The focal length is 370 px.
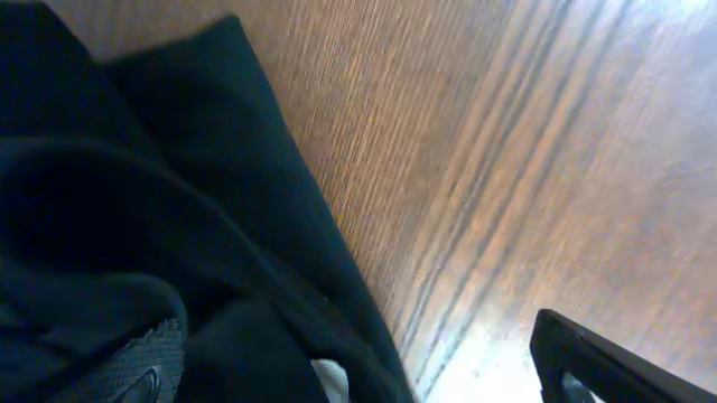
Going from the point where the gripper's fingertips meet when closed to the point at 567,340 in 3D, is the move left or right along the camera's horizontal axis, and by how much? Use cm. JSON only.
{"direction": "right", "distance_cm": 4.7}

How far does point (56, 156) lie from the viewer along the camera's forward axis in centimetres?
14.4

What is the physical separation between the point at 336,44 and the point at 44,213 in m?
0.139

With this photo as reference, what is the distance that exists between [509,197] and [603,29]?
67mm

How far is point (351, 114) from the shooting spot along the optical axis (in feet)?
0.465

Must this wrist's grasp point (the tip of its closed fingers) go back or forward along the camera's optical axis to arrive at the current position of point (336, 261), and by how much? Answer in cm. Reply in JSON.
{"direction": "forward", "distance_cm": 5.9}

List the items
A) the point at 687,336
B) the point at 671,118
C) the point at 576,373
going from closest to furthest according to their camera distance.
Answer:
the point at 576,373
the point at 671,118
the point at 687,336

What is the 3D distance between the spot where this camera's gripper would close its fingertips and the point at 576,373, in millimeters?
51

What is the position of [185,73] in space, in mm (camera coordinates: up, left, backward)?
(50, 67, -139)

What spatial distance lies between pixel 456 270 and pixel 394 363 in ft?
0.172

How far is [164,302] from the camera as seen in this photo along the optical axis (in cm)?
16.3

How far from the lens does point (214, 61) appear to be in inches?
5.43

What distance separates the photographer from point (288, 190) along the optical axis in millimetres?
147

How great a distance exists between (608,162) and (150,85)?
18.0cm

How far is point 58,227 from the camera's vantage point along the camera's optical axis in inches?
6.01

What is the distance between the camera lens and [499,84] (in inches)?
5.29

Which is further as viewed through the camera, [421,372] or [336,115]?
[421,372]

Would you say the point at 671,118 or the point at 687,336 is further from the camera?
the point at 687,336

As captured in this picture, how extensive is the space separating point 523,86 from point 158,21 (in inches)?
5.55

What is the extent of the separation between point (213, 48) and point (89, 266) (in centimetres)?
11.0

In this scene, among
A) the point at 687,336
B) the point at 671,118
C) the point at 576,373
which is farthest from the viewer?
the point at 687,336

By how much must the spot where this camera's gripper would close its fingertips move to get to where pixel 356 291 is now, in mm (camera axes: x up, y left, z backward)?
(-5, 0, -62)

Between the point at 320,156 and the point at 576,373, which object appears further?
the point at 320,156

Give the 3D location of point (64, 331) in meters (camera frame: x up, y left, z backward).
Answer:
(-0.060, 0.136, -0.166)

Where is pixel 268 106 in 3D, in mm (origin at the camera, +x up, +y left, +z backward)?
(37, 35, -141)

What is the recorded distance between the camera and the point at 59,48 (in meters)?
0.139

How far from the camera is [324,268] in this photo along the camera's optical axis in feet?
0.508
